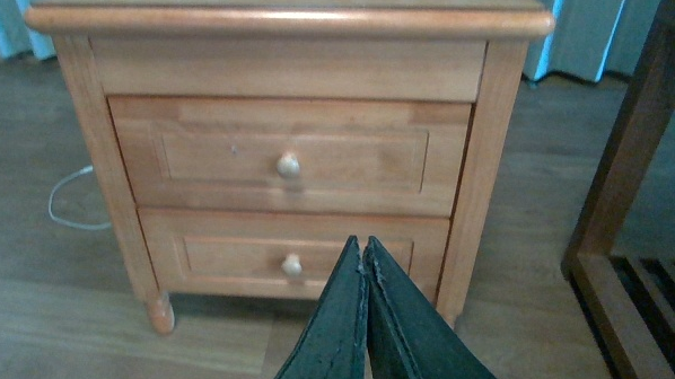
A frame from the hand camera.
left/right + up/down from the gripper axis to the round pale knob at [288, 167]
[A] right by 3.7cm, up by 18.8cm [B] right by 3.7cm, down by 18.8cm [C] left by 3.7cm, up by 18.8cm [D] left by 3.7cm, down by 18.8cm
[D]

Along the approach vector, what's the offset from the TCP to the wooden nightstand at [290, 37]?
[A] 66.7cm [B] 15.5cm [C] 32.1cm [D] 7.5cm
[C]

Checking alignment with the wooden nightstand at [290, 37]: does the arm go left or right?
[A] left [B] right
[A]

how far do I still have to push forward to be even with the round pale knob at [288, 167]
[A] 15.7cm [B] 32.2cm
[B]

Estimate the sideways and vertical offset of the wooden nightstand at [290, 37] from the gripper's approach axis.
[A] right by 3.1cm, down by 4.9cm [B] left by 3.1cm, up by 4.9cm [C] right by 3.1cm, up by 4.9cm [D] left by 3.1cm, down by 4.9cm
[D]

